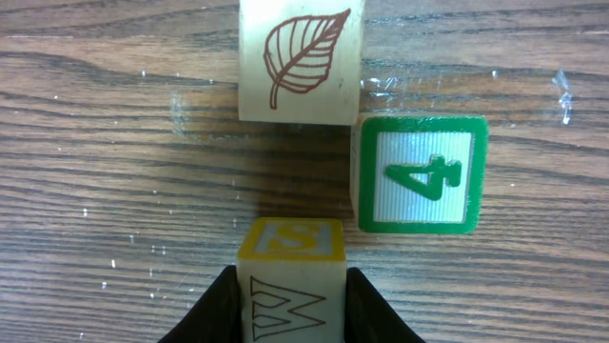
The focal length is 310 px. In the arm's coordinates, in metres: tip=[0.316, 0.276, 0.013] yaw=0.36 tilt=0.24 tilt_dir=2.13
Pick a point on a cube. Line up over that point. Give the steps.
Cube: pixel (290, 255)
Where the gripper would land: (301, 283)
Offset right in the picture ≈ -0.002 m
Offset up in the picture ≈ 0.014 m
Picture right, in the arm's axes = (cos(yaw), sin(yaw)) = (cos(0.36), sin(0.36)) = (0.936, 0.352)
Picture up, in the arm's axes = (-sin(yaw), cos(yaw)) = (-0.352, 0.936)
Move = offset right × picture right + offset up × picture up = -0.002 × (0.936, 0.352) + 0.014 × (-0.352, 0.936) = (-0.007, 0.012) m
Goal = tip + move = (0.316, 0.276) + (-0.007, 0.012) = (0.309, 0.288) m
Distance to move = √((-0.007)² + 0.012²) = 0.014 m
Lined up before moving (within 0.02 m)? 0.014 < 0.02, so yes
